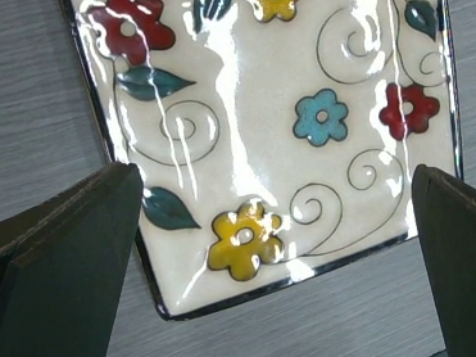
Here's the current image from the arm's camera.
Prompt: Compute the distance along the gripper's forward axis from the finger tips to the square cream floral plate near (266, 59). Tell me briefly.
Response: Approximately 12.2 centimetres.

Prompt: Determine whether the gripper is lined up with the square cream floral plate to a tolerance of 3.4 centimetres. Reply YES or NO.
Response: NO.

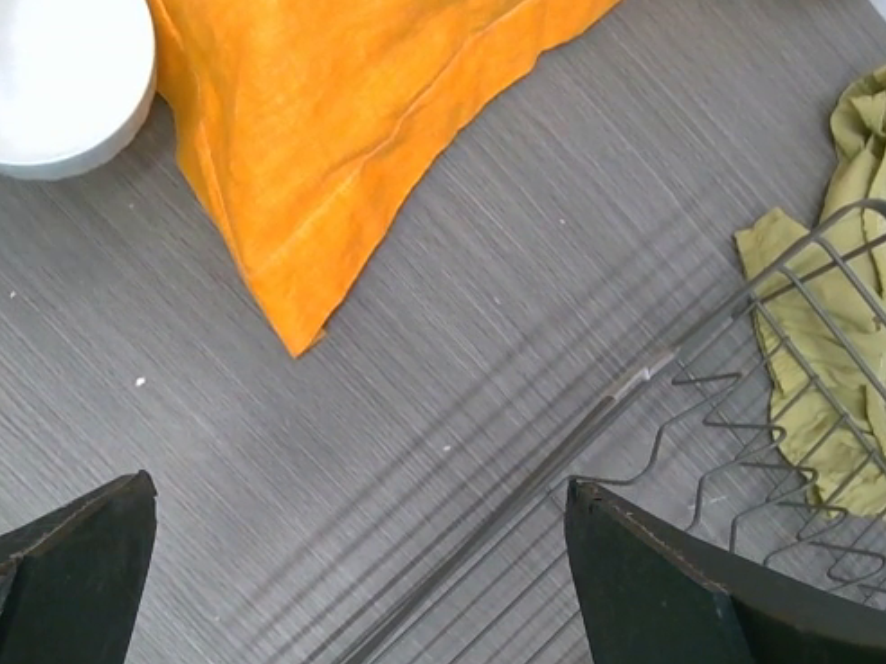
Prompt: Compute the distance along the gripper's forward axis from the finger tips to the white bowl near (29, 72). Tell me briefly.
Response: Approximately 23.6 centimetres.

